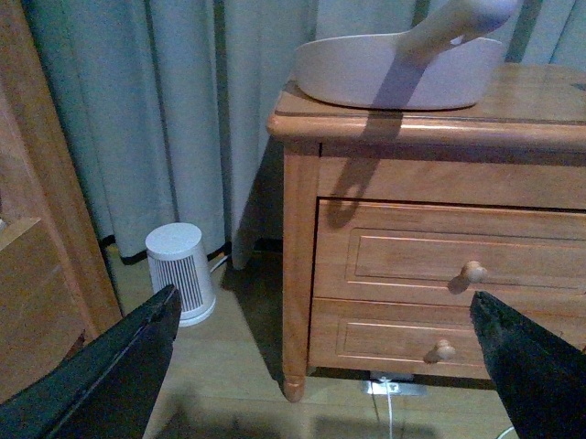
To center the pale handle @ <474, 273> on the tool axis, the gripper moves 20.3 centimeters to the right and 19.2 centimeters down.
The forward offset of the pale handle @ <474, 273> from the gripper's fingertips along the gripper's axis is 26.0 centimeters.
